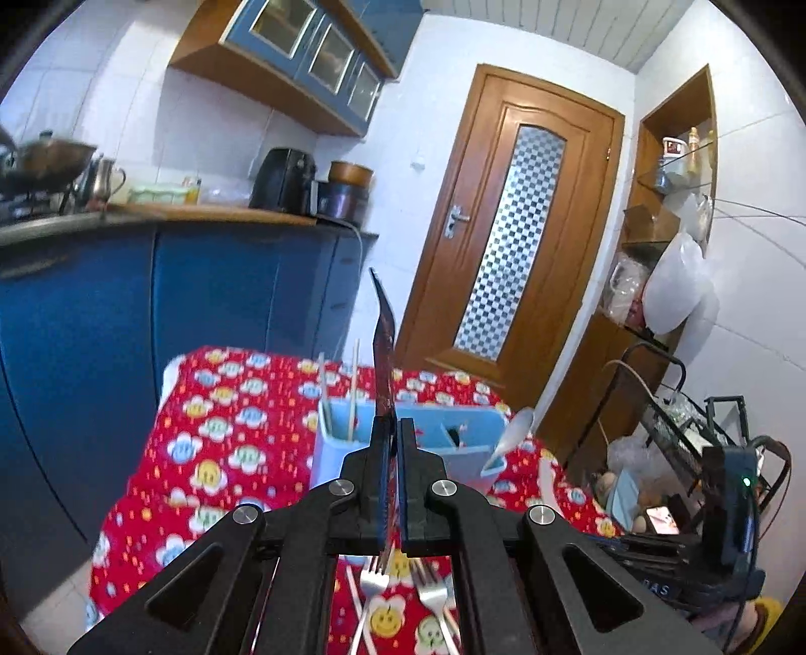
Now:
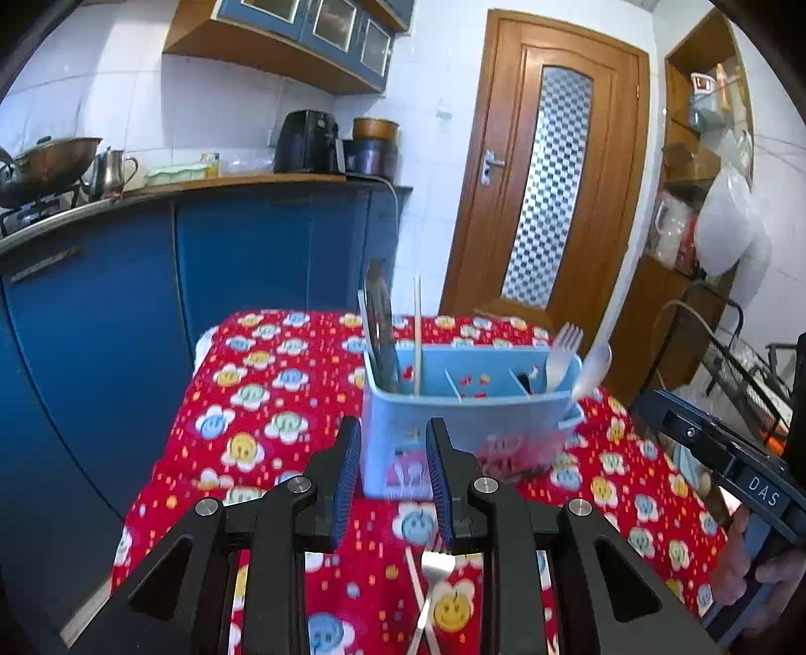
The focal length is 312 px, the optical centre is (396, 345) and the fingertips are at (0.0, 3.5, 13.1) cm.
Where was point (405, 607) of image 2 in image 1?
[346, 615]
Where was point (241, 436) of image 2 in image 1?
[207, 463]
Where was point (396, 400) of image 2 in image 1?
[342, 447]
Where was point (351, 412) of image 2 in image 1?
[304, 450]
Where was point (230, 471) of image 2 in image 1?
[197, 493]
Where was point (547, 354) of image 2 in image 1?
[476, 414]
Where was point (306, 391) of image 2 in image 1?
[264, 429]
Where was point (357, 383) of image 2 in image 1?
[310, 426]
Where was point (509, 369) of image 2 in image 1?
[441, 423]
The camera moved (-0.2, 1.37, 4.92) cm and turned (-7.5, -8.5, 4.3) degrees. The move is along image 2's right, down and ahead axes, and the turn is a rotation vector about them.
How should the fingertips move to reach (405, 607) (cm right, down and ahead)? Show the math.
In image 1: (346, 615)
Lens distortion: too large to triangulate
Estimated depth: about 15.0 cm
Right of the camera: about 0.6 cm
Down from the camera: about 17.2 cm
Offset = (right, down, depth) - fingertips = (0.6, 17.2, 15.0) - (0.0, 3.5, 13.1) = (0.6, 13.7, 1.9) cm
Between the fingers? no
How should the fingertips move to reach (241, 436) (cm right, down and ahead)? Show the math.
In image 1: (207, 463)
Lens distortion: too large to triangulate
Estimated depth: about 25.4 cm
Right of the camera: about -14.3 cm
Down from the camera: about 8.4 cm
Offset = (right, down, depth) - fingertips = (-14.3, 8.4, 25.4) - (0.0, 3.5, 13.1) = (-14.3, 4.9, 12.3) cm
Between the fingers? no
